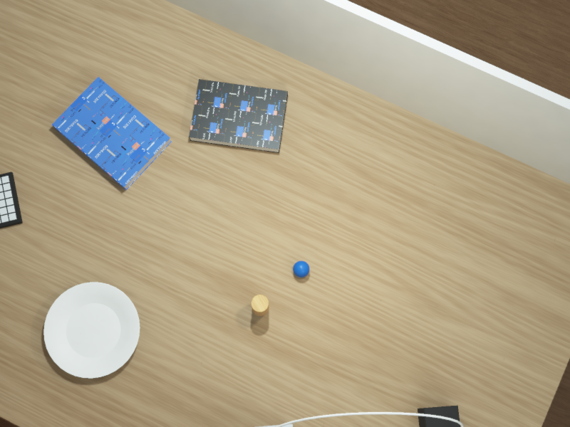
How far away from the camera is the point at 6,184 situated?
7.168ft

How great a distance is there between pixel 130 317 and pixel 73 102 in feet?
1.80

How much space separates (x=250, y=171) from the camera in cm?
221.2

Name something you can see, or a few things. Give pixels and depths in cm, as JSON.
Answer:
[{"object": "ball", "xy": [301, 269], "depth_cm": 212.0}, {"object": "plate", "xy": [91, 329], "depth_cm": 212.2}]

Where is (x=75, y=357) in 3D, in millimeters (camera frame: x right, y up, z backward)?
(-489, -336, -2104)

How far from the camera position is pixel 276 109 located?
221.5 cm

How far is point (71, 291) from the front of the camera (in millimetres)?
2125

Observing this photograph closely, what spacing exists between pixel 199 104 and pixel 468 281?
0.78m

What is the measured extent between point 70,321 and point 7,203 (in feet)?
1.07

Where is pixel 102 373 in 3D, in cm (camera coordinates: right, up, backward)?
(-42.2, -37.1, -208.3)

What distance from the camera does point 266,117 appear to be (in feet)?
7.25

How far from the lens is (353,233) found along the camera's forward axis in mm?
2179

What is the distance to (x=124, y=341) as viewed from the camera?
6.925 feet

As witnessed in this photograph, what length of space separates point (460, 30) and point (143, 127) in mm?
1413

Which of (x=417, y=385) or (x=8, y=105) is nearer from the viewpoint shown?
(x=417, y=385)

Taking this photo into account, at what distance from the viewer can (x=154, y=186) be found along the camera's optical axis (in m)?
2.20
